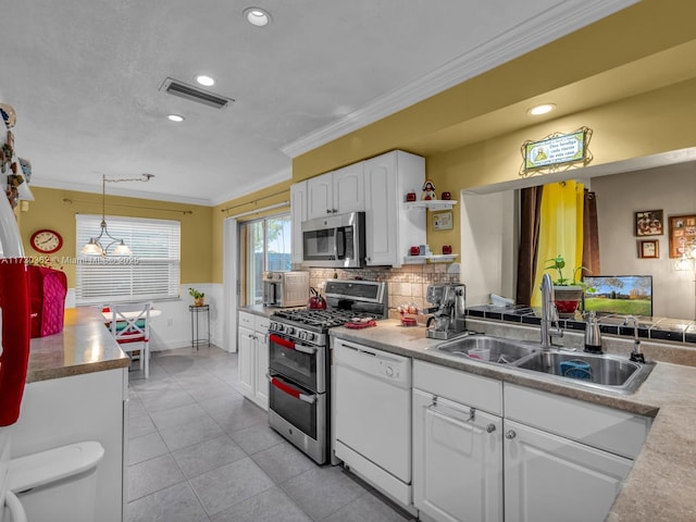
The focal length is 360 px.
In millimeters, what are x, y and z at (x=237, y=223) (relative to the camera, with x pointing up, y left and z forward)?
(600, 1765, 5805)

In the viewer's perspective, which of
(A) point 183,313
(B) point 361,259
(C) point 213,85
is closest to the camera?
(C) point 213,85

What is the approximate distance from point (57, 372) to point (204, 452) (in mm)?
1675

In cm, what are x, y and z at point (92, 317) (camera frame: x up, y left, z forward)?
(-44, 200, 284)

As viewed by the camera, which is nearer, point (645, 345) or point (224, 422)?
point (645, 345)

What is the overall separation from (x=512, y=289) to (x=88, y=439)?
2.77 m

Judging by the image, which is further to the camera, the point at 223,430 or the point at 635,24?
the point at 223,430

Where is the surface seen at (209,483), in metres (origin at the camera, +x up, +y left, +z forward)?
(-1.44, 0.90, 2.34)

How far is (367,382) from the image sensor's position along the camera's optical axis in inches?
86.7

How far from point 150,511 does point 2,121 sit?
2.16 metres

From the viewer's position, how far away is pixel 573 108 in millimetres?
1946

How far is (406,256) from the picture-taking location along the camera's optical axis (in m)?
2.63

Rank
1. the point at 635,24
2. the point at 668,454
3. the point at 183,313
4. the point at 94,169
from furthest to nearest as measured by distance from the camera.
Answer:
the point at 183,313
the point at 94,169
the point at 635,24
the point at 668,454

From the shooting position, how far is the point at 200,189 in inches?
214

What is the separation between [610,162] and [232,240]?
5.09 m

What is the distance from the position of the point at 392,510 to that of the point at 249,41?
105 inches

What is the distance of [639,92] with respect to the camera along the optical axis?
5.82ft

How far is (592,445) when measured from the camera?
1.32 m

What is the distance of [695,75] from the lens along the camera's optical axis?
1616mm

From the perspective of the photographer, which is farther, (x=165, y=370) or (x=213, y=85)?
(x=165, y=370)

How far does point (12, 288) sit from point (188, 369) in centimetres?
444

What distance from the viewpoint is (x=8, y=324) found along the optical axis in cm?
83

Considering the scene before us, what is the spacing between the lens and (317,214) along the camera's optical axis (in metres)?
3.29
